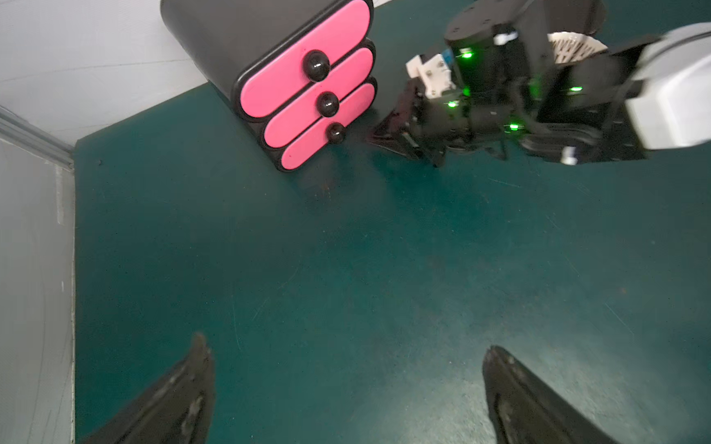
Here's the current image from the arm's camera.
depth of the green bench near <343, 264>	14.7 inches
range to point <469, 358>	12.8 inches
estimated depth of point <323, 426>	12.8 inches
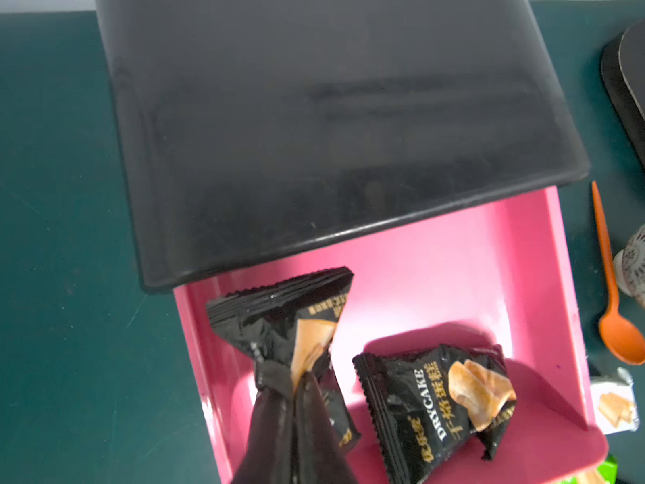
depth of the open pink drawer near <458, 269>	7.2 inches
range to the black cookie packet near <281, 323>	3.4 inches
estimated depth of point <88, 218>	9.5 inches
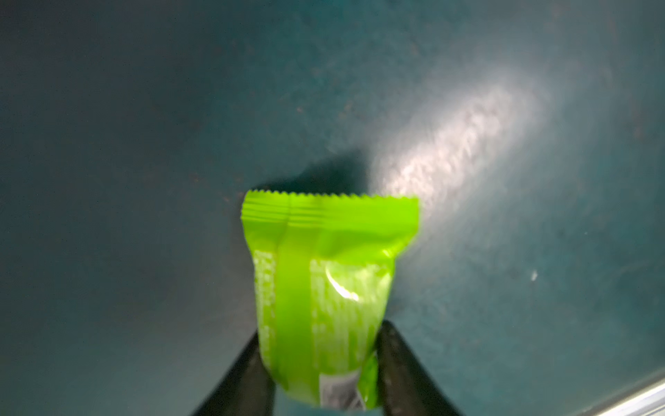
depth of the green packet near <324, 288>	2.4 inches
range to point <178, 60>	2.5 inches
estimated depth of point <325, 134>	2.8 inches
